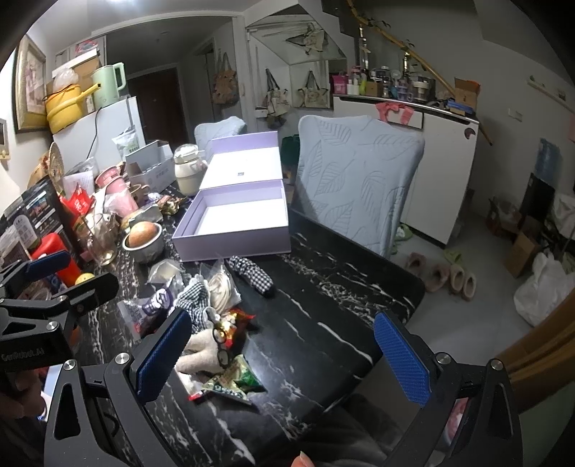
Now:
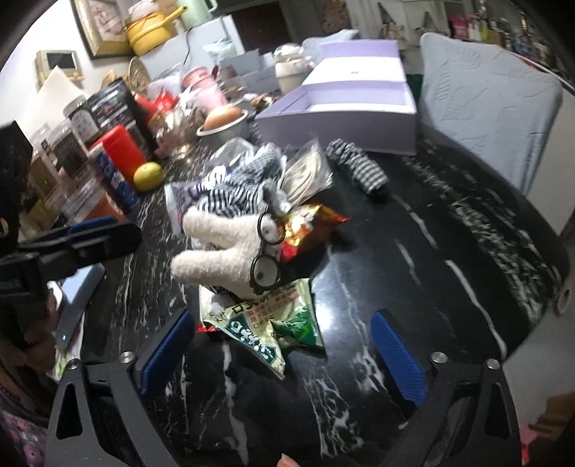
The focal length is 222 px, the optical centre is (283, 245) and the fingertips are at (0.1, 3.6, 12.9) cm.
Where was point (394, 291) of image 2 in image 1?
[291, 348]
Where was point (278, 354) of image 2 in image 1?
[243, 394]
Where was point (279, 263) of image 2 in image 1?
[227, 351]
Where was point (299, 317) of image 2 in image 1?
[246, 374]
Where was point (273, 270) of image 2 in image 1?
[226, 355]
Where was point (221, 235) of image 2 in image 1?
[196, 345]
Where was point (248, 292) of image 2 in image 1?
[219, 369]
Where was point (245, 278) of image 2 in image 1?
[216, 363]
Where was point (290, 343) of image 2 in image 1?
[245, 388]
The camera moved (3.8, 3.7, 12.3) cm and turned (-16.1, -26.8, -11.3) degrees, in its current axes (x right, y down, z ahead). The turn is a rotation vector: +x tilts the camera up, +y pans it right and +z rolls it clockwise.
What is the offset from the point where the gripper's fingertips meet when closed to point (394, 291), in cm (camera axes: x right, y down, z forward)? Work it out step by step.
In image 1: (291, 348)
Lens distortion: too large to triangulate
Estimated depth ≈ 13.8 cm
Right of the camera ≈ 7.7 cm
Down from the camera ≈ 3.2 cm
Offset = (right, down, depth) − fingertips = (7.7, 3.2, 13.8) − (0.1, 3.6, 12.9) = (7.6, -0.4, 0.9) cm
Would the fingertips close on that exact spot? no
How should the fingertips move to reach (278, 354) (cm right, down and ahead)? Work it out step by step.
In image 1: (243, 394)
Lens distortion: too large to triangulate
Estimated depth ≈ 11.0 cm
Right of the camera ≈ -0.3 cm
Down from the camera ≈ 5.9 cm
Offset = (right, down, depth) − fingertips = (-0.3, 5.9, 11.0) − (0.1, 3.6, 12.9) = (-0.4, 2.3, -1.9) cm
Would the fingertips close on that exact spot? maybe
